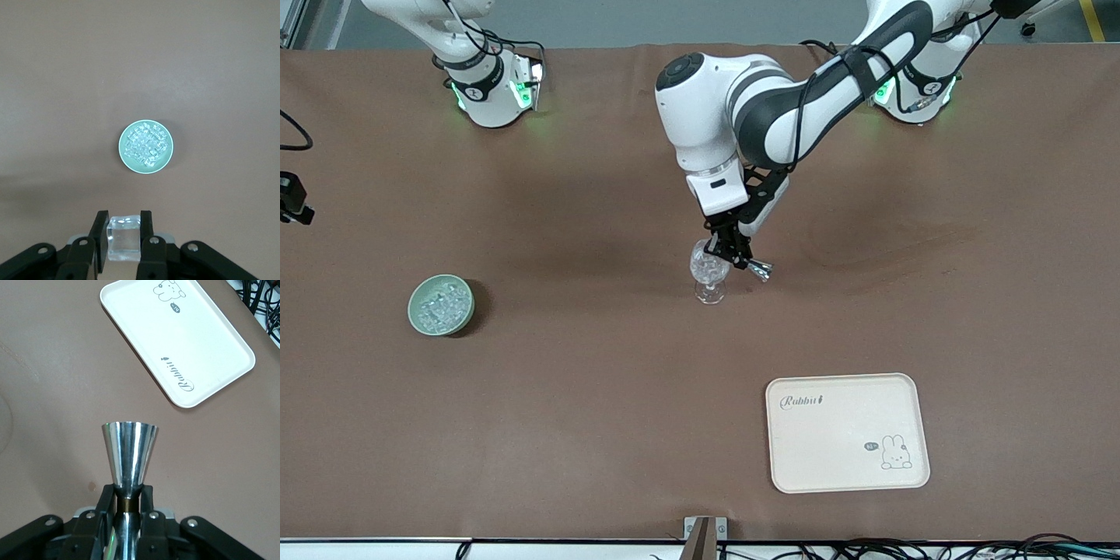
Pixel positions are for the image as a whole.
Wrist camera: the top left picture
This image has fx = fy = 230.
Q1. So how far is the bowl near (146, 147) from point (63, 80)? Roughly is fine.
A1. Approx. 281 millimeters.

Q2. From the camera's point of view, is the bowl near (146, 147) more than 800 millimeters away?
A2. No.

Q3. Please tell me the depth of point (63, 80) as seen from the camera. Roughly is fine.
A3. Approx. 592 millimeters.

Q4. distance camera point (103, 161)
Roughly is fine.
A4. Approx. 614 millimeters.

Q5. depth of point (214, 65)
Roughly is fine.
A5. Approx. 582 millimeters.

Q6. Distance, point (258, 84) to point (78, 67)? Roughly is fine.
A6. Approx. 468 millimeters.

